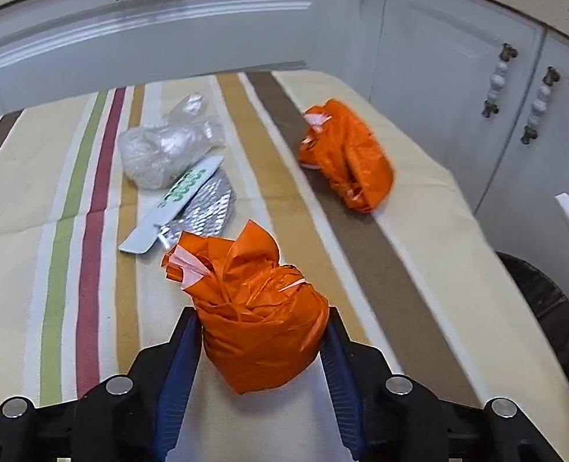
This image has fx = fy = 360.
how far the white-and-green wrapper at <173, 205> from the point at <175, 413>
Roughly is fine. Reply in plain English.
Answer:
138 mm or so.
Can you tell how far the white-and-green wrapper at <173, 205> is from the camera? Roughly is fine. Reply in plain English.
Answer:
Estimated at 197 mm.
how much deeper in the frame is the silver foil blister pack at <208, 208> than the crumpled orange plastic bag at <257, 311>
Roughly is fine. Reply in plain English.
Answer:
It's 88 mm farther away.
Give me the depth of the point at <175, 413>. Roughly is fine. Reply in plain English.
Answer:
78 mm, roughly.
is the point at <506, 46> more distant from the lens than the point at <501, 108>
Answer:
no
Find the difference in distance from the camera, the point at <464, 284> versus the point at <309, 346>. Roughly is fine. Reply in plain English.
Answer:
Something like 76 mm.
